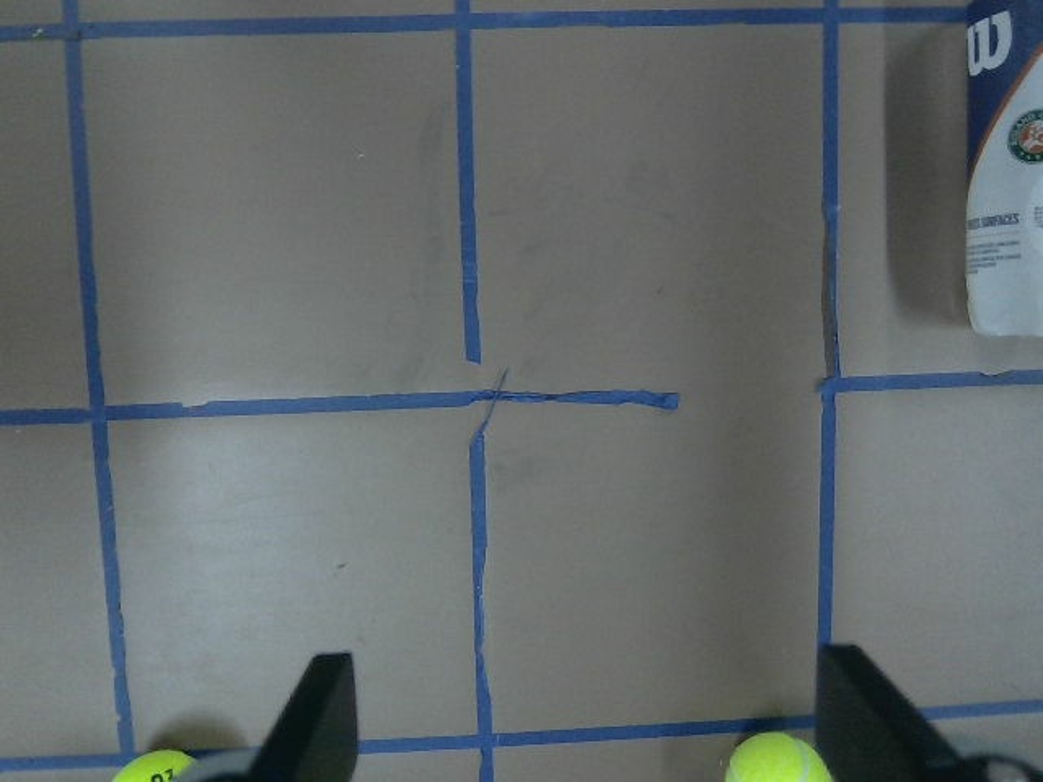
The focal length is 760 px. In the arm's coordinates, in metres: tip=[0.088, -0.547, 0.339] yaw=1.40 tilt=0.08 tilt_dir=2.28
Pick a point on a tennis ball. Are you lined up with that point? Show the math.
Tennis ball: pixel (770, 756)
Going straight down, the gripper lands at: (521, 458)
Offset right in the image ~ 0.158 m
Offset up in the image ~ -0.199 m
Image right, in the arm's axes = (cos(yaw), sin(yaw)) = (cos(1.40), sin(1.40)) = (0.170, 0.985)
Image up, in the arm's axes = (-sin(yaw), cos(yaw)) = (-0.985, 0.170)
Move = offset right * image right + offset up * image up = 0.158 * (0.170, 0.985) + (-0.199) * (-0.985, 0.170) = (0.223, 0.122) m
Target = tip + move = (0.088, -0.547) + (0.223, 0.122) = (0.311, -0.425) m
Distance to move = sqrt(0.223**2 + 0.122**2) = 0.254 m
Lined up (within 0.02 m)? 0.254 >= 0.02, so no
